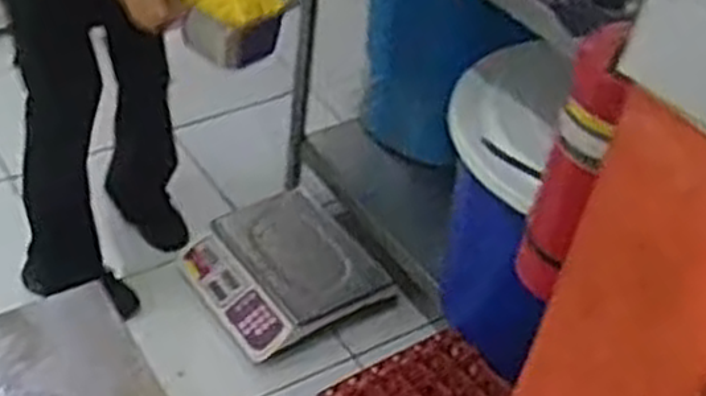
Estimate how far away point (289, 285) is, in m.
1.913
